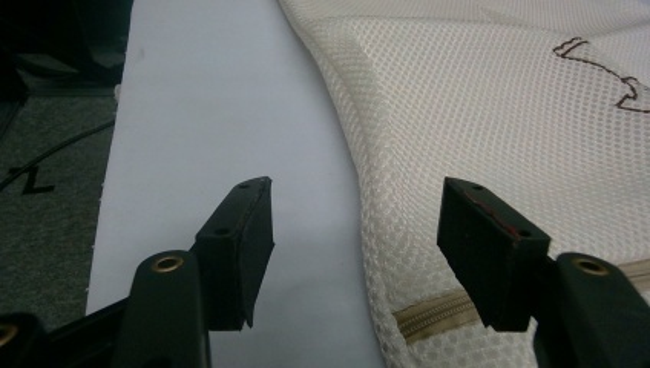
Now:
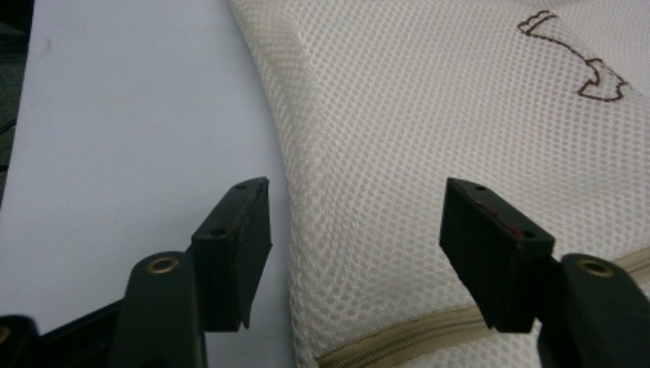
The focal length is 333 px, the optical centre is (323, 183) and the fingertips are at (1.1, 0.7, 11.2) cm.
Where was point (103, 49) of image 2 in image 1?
[187, 57]
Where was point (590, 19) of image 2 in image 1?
[621, 47]
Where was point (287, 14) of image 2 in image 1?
[350, 30]
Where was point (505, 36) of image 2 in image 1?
[542, 57]
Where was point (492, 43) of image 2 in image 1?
[531, 63]
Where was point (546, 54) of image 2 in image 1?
[582, 73]
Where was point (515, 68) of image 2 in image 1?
[554, 84]
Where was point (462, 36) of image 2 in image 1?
[503, 55]
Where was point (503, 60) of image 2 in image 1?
[541, 78]
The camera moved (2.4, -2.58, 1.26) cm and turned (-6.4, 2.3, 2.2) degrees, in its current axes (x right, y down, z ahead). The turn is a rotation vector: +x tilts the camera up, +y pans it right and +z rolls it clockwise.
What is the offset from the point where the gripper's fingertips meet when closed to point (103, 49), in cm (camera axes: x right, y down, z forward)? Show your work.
Match in image 1: (187, 57)
Lens distortion: small
With the camera's turn undone = (187, 57) rotated by (6.4, -2.3, -2.2) degrees = (158, 16)
Shift in x = 158 - 103 = 55 px
Pixels from centre = 158 - 323 = -165 px
Depth = (focal length * move right - pixels from centre * move ahead) / shift = (333 * 2.4 - (-165) * 1.26) / 55 = (799.2 - (-207.9)) / 55 = 1007.1 / 55 = 18.3 cm
Right of the camera ~ -12.2 cm
Down from the camera ~ -7.5 cm
From the fingertips = (right, down, depth) - fingertips = (-12.2, -7.5, 18.3) - (1.1, 0.7, 11.2) = (-13.3, -8.2, 7.1) cm
Between the fingers? no
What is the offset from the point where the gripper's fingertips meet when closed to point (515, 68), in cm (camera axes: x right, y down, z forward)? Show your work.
Match in image 1: (554, 84)
Lens distortion: small
With the camera's turn undone = (554, 84) rotated by (6.4, -2.3, -2.2) degrees = (539, 36)
Shift in y = 36 - 68 = -32 px
Pixels from centre = 36 - 183 = -147 px
Depth = (focal length * move down - pixels from centre * move ahead) / shift = (333 * (-2.58) - (-147) * 1.26) / (-32) = (-859.14 - (-185.22)) / (-32) = -673.92 / (-32) = 21.1 cm
Right of the camera ~ 12.3 cm
Down from the camera ~ -7.4 cm
From the fingertips = (right, down, depth) - fingertips = (12.3, -7.4, 21.1) - (1.1, 0.7, 11.2) = (11.2, -8.1, 9.9) cm
Between the fingers? no
